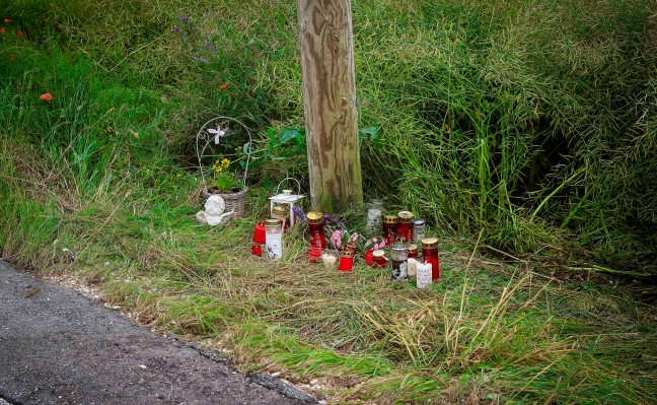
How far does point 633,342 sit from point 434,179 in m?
1.58

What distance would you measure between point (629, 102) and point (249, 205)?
7.67 feet

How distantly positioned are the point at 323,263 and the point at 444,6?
2.44 m

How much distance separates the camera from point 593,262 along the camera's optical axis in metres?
4.29

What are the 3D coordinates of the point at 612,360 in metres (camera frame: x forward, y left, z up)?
(3.27, -1.14, -0.64)

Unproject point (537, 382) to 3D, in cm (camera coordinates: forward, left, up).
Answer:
(303, -78, -67)

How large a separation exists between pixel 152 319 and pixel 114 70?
327 centimetres

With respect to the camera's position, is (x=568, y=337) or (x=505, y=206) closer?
(x=568, y=337)

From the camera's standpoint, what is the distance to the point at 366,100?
16.3 ft

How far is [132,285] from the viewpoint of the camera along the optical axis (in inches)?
162

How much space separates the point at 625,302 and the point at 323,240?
5.21 feet

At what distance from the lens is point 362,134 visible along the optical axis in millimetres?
4793

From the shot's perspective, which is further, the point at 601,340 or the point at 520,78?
the point at 520,78

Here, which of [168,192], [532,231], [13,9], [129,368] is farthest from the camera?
[13,9]

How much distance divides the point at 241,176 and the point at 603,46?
94.6 inches

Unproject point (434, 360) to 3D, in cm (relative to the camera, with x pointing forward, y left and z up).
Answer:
(330, -43, -64)

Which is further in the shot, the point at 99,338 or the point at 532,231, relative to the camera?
the point at 532,231

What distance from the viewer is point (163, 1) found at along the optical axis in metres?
7.05

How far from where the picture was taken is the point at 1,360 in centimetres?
343

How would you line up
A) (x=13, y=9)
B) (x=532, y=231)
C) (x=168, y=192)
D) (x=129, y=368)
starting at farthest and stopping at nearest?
(x=13, y=9) > (x=168, y=192) > (x=532, y=231) > (x=129, y=368)

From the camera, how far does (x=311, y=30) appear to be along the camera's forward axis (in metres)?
4.39

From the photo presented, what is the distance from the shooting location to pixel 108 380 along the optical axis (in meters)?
3.24

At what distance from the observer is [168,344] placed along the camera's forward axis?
3566mm
